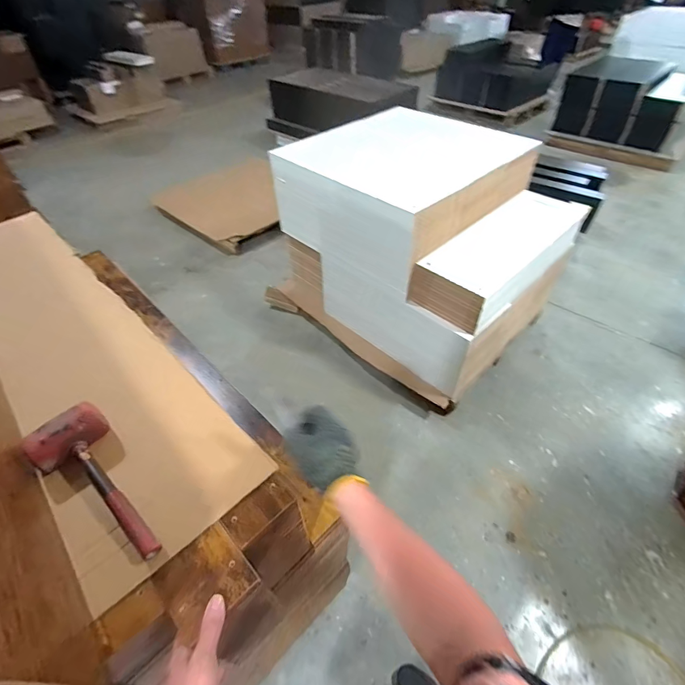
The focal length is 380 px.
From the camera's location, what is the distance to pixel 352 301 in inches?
74.06

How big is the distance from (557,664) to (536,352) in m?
1.299

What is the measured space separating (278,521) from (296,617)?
0.580 meters

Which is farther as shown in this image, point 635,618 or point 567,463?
point 567,463

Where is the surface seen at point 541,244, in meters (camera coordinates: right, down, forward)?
(0.798, -0.395, 1.536)

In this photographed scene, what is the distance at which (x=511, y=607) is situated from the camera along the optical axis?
124.2 centimetres

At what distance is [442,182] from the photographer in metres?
1.604

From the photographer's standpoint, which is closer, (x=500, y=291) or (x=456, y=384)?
(x=500, y=291)

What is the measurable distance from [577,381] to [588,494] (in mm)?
597

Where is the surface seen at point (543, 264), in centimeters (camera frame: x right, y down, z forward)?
(84.7, -32.9, 161.2)

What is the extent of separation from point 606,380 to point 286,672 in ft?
5.778

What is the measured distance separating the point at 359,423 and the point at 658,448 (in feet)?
4.195

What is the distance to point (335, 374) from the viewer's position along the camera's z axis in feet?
6.820

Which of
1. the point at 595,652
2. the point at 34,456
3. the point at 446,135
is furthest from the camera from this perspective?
the point at 446,135

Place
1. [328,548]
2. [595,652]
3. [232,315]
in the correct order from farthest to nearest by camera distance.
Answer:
[232,315] → [595,652] → [328,548]

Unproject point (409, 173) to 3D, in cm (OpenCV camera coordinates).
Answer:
(29.0, -73.0, 164.9)

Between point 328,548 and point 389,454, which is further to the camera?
point 389,454

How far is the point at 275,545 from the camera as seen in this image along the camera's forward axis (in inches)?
23.36

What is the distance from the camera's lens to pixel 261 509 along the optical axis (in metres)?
0.540

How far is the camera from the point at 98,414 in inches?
23.56

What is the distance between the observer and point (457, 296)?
1384 millimetres

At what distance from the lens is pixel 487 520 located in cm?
141.4
